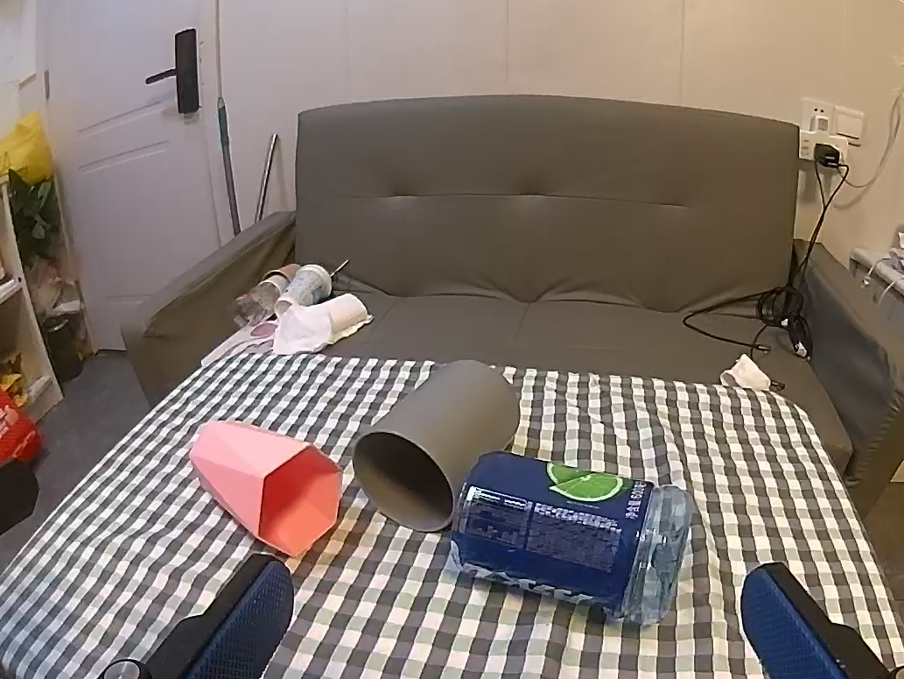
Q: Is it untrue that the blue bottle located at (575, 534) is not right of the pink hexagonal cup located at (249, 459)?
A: yes
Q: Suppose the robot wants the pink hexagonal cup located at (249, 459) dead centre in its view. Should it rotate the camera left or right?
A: left
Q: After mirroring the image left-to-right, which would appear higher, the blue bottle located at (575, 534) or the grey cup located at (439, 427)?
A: the grey cup
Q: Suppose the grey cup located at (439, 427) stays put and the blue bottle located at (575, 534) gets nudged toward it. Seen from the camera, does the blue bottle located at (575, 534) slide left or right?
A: left
